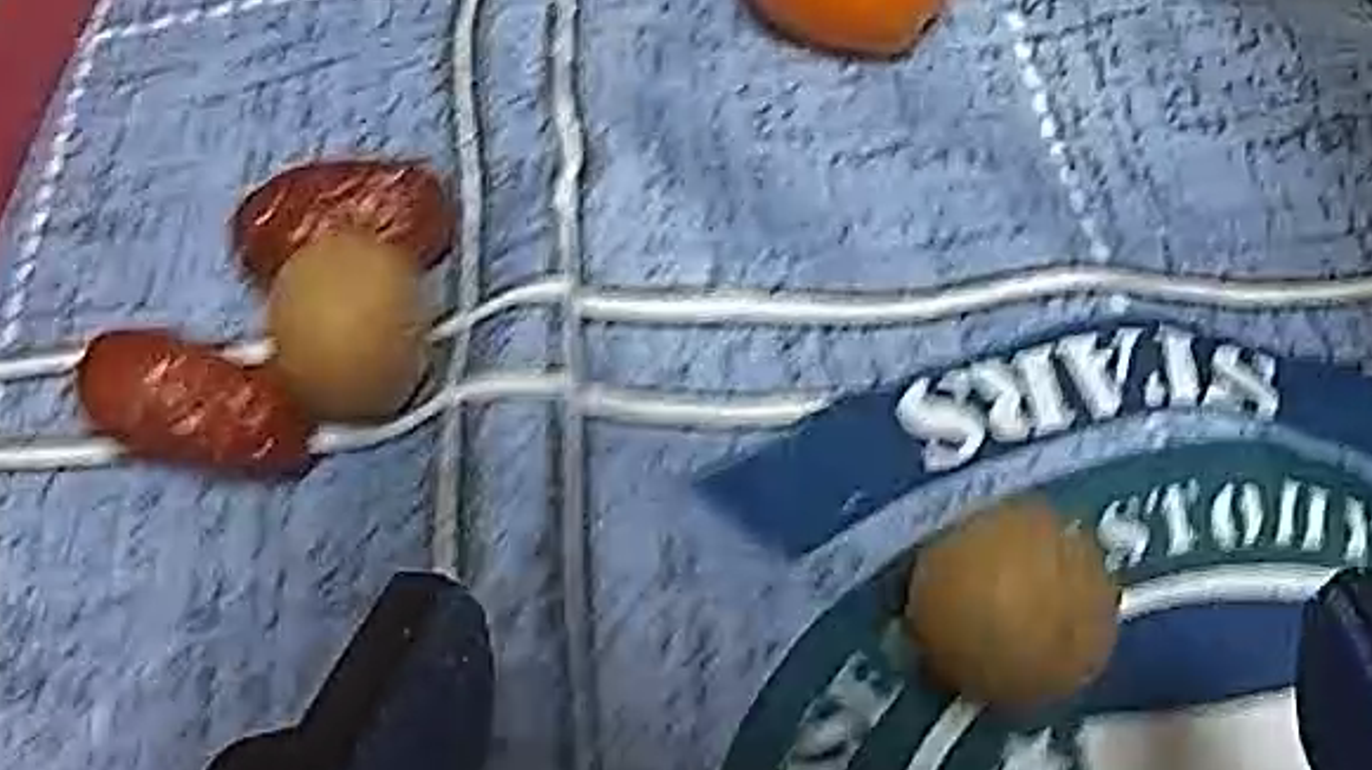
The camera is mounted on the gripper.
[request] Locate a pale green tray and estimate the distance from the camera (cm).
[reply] This image doesn't seem to have a pale green tray in it.
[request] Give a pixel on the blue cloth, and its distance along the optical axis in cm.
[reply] (x=1200, y=128), 21.5 centimeters
